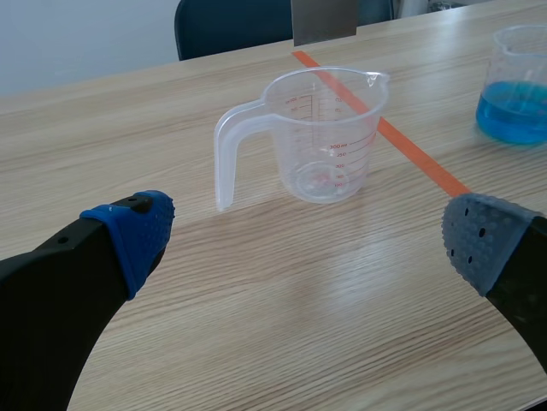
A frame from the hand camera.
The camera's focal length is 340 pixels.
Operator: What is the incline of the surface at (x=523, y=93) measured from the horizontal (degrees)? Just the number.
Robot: 83
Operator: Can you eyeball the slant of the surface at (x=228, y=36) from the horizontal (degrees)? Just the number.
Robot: 61
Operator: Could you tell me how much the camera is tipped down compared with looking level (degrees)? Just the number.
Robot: 43
